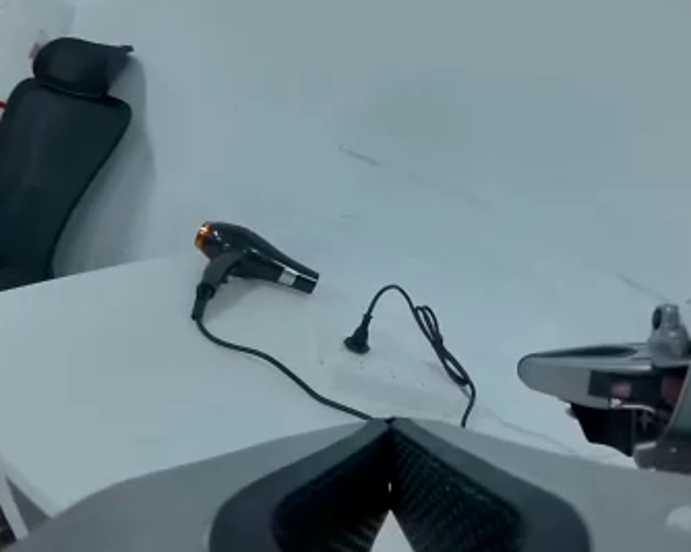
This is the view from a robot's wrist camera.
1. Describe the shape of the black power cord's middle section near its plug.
Looped and bent
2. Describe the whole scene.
A black hair dryer with an orange end lies on a white table, its cord trailing toward the gripper at the bottom and its plug resting nearby. A black office chair stands at the upper left, and part of a grey and black mechanical device is visible on the right. The background is plain and pale.
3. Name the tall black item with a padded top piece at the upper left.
An office chair with a headrest
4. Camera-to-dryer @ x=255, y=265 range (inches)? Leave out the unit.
22.9
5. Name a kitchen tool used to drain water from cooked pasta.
A colander
